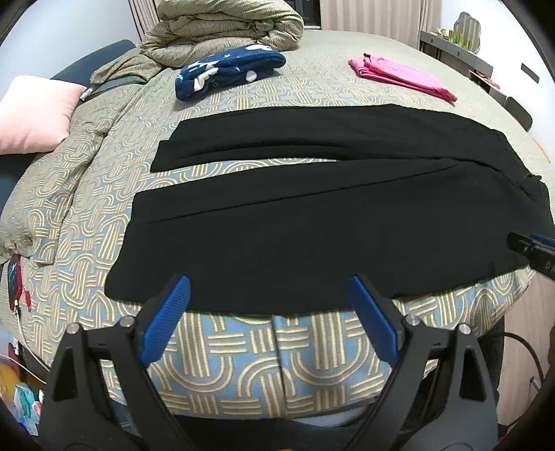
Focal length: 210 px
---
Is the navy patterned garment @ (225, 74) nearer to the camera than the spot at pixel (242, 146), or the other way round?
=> The spot at pixel (242, 146).
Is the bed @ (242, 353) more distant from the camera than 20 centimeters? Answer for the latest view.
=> No.
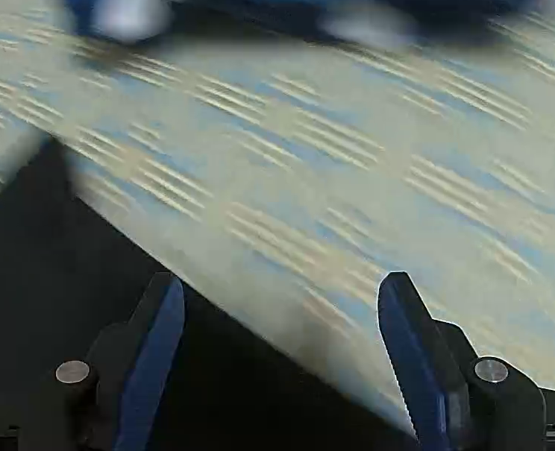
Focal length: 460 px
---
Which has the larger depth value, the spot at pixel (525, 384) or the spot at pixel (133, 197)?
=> The spot at pixel (133, 197).
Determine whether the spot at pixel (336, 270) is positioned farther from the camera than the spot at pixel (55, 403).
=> Yes.
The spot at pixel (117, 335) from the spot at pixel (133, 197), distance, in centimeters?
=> About 11.1 centimeters.
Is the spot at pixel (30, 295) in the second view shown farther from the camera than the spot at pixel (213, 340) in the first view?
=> Yes.
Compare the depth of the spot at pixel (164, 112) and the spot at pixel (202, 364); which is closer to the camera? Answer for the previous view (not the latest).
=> The spot at pixel (202, 364).
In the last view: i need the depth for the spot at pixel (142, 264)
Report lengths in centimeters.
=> About 18.3 centimeters.
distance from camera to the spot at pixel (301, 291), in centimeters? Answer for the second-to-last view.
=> About 15.8 centimeters.
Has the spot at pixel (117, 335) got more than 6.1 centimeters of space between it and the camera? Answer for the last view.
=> Yes.
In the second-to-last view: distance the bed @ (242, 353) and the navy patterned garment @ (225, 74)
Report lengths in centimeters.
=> About 50.5 centimeters.
